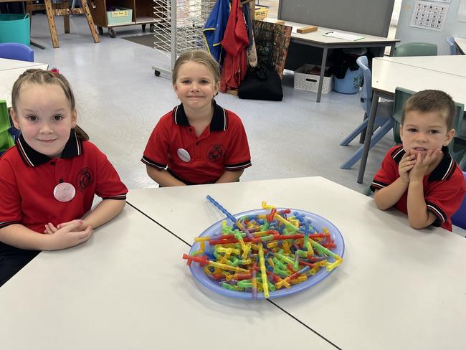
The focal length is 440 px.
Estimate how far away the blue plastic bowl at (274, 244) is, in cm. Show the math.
Opposite edges: (197, 280), (335, 226)
Actual size ~ 34.4 cm
Apparent size = sqrt((335 - 197)**2 + (280 - 226)**2) = 148 px
Depth = focal length * actual size / apparent size = 440 * 34.4 / 148 = 102.3 cm
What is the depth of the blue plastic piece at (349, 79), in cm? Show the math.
Opposite edges: (332, 81), (362, 81)
Actual size ~ 31.4 cm
Apparent size = 362 - 332 = 30 px
Depth = focal length * actual size / apparent size = 440 * 31.4 / 30 = 460.5 cm
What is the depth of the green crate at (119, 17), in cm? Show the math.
Opposite edges: (106, 18), (132, 16)
Actual size ~ 38.8 cm
Apparent size = sqrt((132 - 106)**2 + (18 - 16)**2) = 26 px
Depth = focal length * actual size / apparent size = 440 * 38.8 / 26 = 656.6 cm
